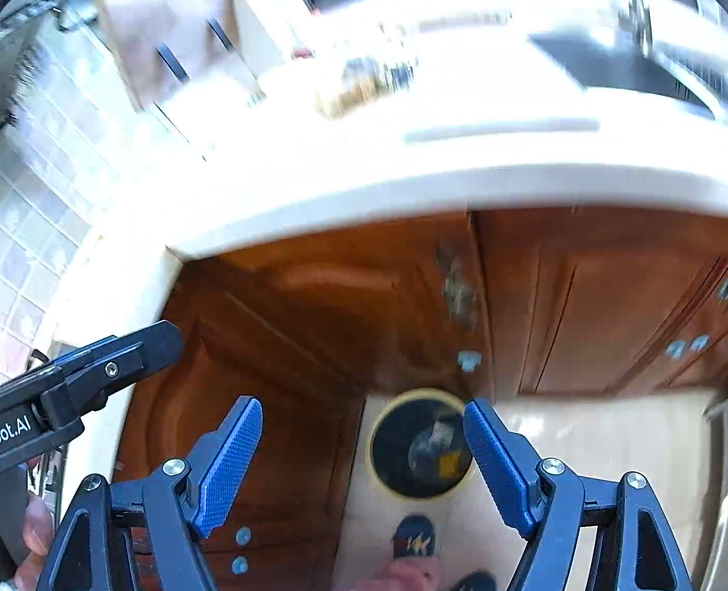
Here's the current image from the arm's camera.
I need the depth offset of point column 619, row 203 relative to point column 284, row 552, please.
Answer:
-12.9 in
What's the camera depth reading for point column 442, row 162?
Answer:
10.0 in
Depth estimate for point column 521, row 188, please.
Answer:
9.4 in
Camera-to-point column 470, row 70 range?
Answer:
12.6 in
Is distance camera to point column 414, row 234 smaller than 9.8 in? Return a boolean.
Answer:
False
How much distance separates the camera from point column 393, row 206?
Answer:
11.2 in
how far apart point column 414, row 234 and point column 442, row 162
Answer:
3.3 in
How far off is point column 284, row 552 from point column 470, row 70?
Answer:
37.3 in
